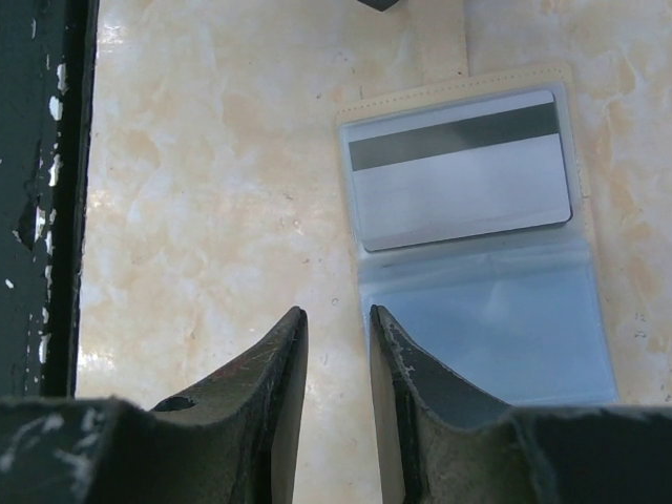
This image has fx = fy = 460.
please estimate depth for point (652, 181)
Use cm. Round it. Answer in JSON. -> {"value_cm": 18}
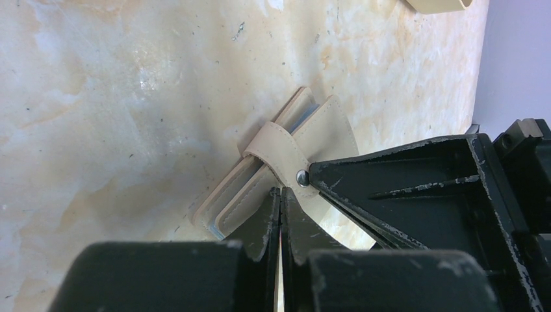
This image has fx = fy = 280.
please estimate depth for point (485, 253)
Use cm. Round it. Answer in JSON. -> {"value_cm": 12}
